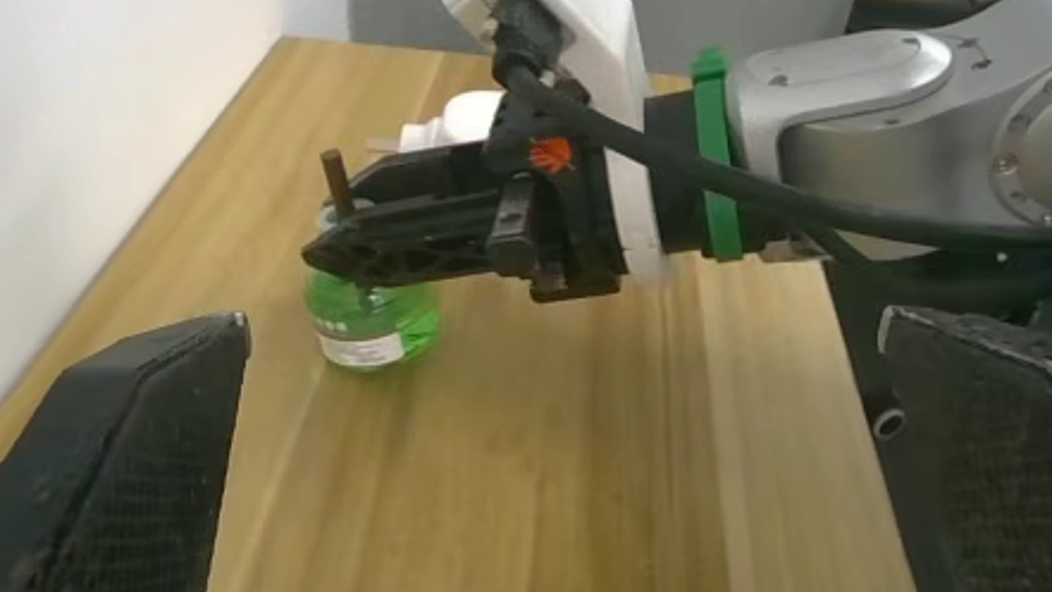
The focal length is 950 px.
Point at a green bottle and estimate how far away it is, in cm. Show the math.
Position in the image: (373, 328)
Edge pixels: (314, 317), (434, 333)
Apparent size = √((434 - 314)² + (333 - 317)²) = 121 px
True size ≈ 4.4 cm
Distance = focal length · true size / apparent size = 950 · 4.4 / 121 = 34.5 cm
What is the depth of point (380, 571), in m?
0.272
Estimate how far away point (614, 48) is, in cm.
24.7
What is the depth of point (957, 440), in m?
0.088
